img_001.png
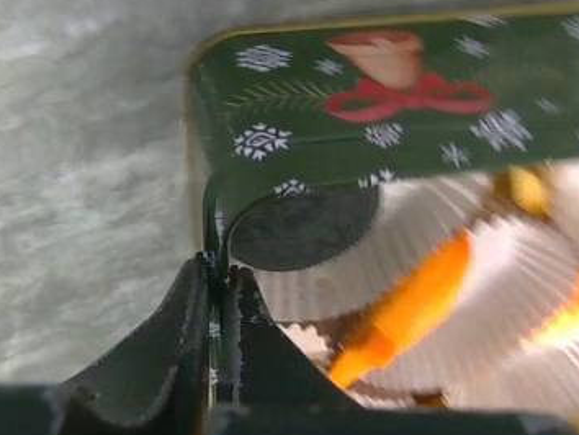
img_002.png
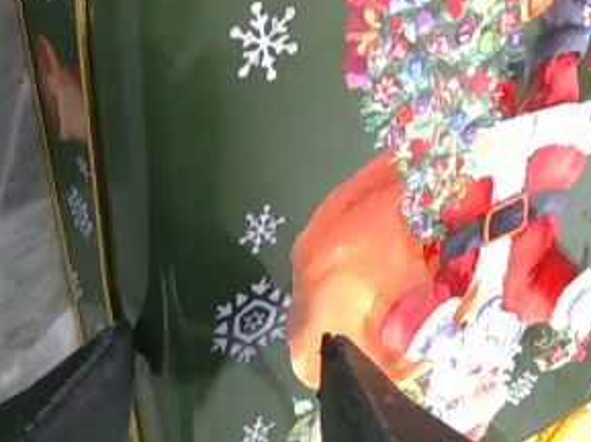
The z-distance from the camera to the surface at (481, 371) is 8.0 in.
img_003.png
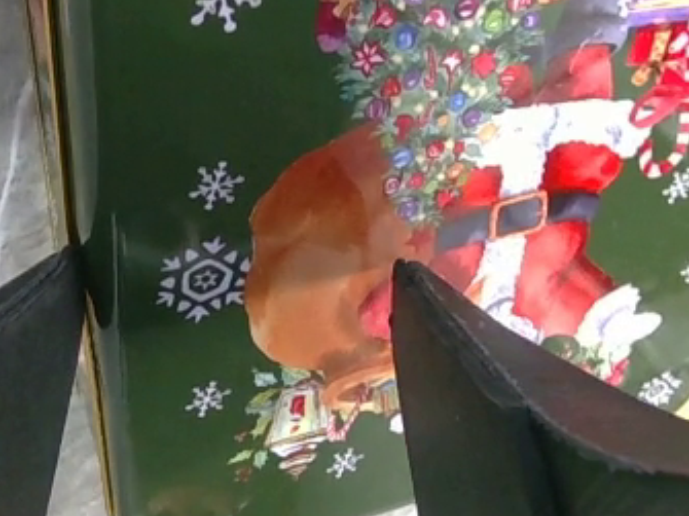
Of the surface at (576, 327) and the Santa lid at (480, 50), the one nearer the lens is the Santa lid at (480, 50).
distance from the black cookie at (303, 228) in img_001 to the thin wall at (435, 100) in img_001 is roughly 2.2 in
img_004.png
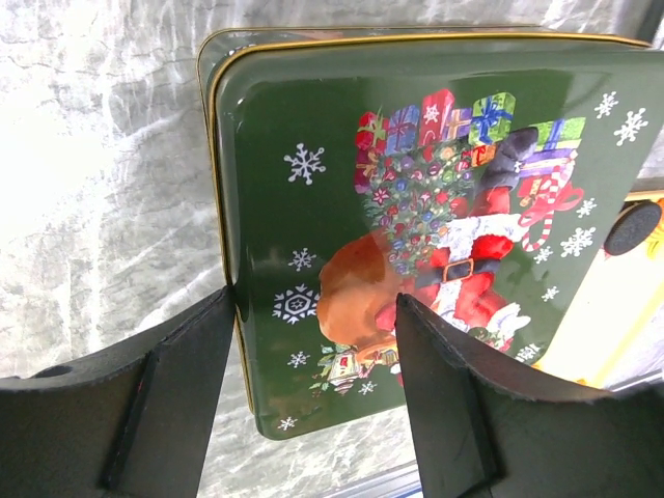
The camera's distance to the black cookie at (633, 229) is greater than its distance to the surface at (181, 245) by 4.1 in.
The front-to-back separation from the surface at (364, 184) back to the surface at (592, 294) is 8.9 in.
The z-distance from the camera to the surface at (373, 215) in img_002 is 6.1 in.
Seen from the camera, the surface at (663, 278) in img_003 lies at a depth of 8.1 in.
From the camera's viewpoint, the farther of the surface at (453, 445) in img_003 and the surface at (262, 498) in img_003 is the surface at (262, 498) in img_003.
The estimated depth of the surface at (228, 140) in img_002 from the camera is 5.0 in.
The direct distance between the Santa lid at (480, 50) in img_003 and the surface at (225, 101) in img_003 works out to 1.8 in.
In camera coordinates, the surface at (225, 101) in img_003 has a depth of 4.9 in.
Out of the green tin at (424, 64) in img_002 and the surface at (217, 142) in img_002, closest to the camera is the surface at (217, 142) in img_002.
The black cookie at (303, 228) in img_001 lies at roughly 7.0 in from the camera.
